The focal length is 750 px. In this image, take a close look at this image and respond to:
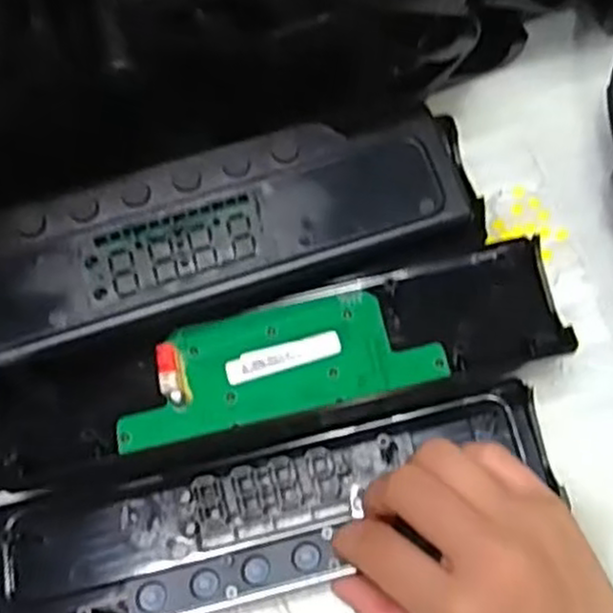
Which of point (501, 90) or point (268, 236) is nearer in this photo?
point (268, 236)

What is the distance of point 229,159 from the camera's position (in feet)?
1.13

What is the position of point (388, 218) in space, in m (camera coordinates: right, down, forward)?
(0.037, -0.038, 0.330)

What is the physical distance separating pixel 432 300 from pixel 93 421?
159mm

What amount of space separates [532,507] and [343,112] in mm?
190

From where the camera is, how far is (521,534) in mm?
257

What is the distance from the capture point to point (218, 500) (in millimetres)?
334

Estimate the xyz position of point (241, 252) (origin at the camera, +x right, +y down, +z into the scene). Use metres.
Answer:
(-0.026, -0.022, 0.328)

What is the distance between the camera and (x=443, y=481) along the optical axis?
272 mm

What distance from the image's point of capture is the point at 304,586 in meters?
0.31

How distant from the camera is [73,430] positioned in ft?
1.12

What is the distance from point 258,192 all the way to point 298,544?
15.3cm

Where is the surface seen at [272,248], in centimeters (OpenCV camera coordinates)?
(-1.3, -2.4, 32.7)

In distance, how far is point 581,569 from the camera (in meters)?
0.26

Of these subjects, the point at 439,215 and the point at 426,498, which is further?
the point at 439,215

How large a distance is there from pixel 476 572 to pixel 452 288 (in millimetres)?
137

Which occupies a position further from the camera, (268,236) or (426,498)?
(268,236)

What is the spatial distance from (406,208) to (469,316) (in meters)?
0.06

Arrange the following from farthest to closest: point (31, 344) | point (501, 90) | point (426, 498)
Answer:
point (501, 90), point (31, 344), point (426, 498)

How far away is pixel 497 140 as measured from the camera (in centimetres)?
40.0

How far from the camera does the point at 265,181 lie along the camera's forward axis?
0.34 m

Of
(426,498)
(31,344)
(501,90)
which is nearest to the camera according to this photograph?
(426,498)

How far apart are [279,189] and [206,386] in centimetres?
9.0
